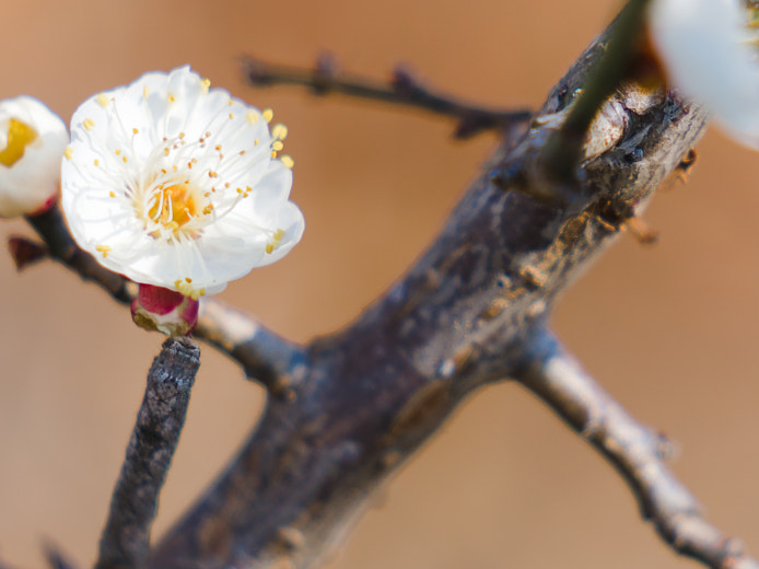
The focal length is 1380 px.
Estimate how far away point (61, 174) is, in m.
0.116
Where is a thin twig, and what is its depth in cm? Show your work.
Position in the image: (385, 93)
Opposite edges: (242, 61), (526, 122)
Size in the image = sqrt((526 - 242)^2 + (122 - 61)^2) = 290 px
Actual size ≈ 3.3 cm
Distance from the camera = focal length * actual size / size in the image = 1380 * 3.3 / 290 = 15.7 cm
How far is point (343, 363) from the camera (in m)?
0.133
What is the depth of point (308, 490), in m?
0.135
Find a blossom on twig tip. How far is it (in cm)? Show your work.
Position in the image: (179, 183)
Opposite edges: (72, 136), (300, 239)
Size in the image = sqrt((300 - 72)^2 + (239 - 136)^2) = 250 px
Actual size ≈ 2.2 cm
Distance from the camera = focal length * actual size / size in the image = 1380 * 2.2 / 250 = 12.1 cm
